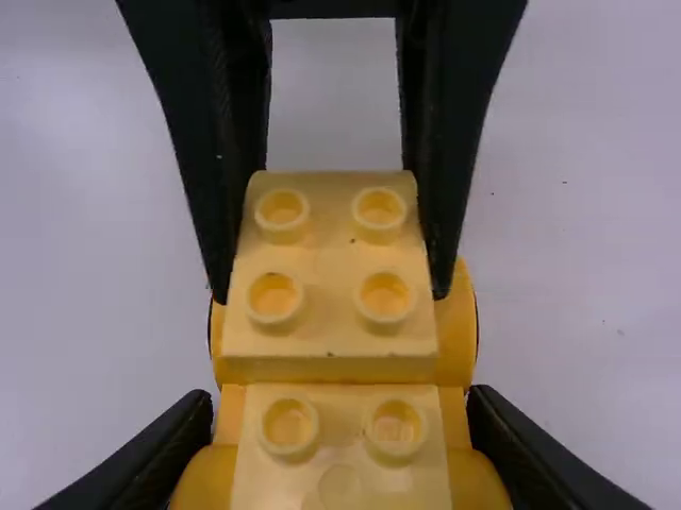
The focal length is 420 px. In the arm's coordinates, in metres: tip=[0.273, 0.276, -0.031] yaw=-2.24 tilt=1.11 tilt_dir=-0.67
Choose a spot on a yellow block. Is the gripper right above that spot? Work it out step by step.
Yellow block: at (330, 300)
Spot straight below the gripper: (344, 412)
Error right in the picture ≈ -0.002 m
Error up in the picture ≈ 0.005 m
Picture right, in the arm's axes = (cos(yaw), sin(yaw)) = (cos(-2.24), sin(-2.24)) = (-0.620, -0.784)
Picture up, in the arm's axes = (-sin(yaw), cos(yaw)) = (0.784, -0.620)
Move = error right * picture right + error up * picture up = -0.002 * (-0.620, -0.784) + 0.005 * (0.784, -0.620) = (0.005, -0.002) m
Target = tip + move = (0.273, 0.276) + (0.005, -0.002) = (0.278, 0.274) m
Distance to move = sqrt(0.005^2 + (-0.002)^2) = 0.005 m
Lined up (within 0.02 m)? 0.005 < 0.02, so yes
